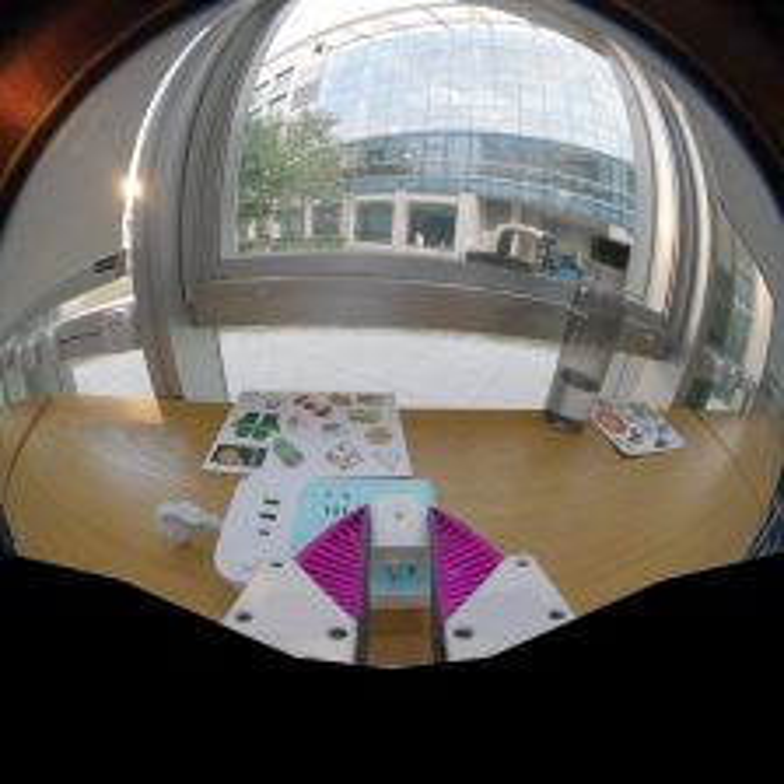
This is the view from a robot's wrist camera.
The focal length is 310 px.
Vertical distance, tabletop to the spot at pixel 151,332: 10 centimeters.
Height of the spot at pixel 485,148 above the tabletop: 37 centimeters.
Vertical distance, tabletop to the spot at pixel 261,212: 24 centimeters.
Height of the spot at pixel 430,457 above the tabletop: 0 centimeters.
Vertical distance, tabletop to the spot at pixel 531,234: 24 centimeters.
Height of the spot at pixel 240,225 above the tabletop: 23 centimeters.
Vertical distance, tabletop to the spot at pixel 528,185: 32 centimeters.
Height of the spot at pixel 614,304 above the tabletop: 18 centimeters.
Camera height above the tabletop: 21 centimeters.
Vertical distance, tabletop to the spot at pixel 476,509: 0 centimeters.
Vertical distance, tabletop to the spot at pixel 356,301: 11 centimeters.
